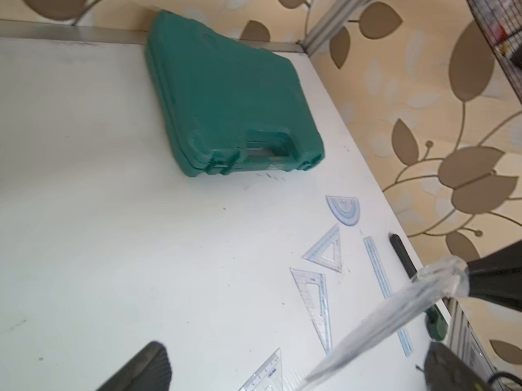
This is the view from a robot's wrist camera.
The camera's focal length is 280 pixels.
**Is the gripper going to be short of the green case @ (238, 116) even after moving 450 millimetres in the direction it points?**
no

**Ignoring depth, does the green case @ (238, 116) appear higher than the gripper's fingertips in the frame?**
yes

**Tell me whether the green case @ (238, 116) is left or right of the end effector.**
left

